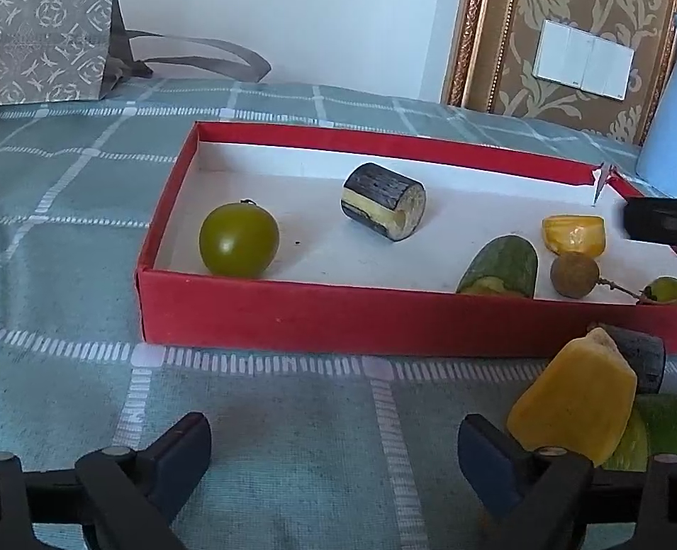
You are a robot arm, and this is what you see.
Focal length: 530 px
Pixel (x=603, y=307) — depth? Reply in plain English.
8.1 inches or so.
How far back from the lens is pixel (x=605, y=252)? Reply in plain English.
Close to 12.9 inches.
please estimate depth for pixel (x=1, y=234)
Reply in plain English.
It's roughly 9.6 inches from the lens.
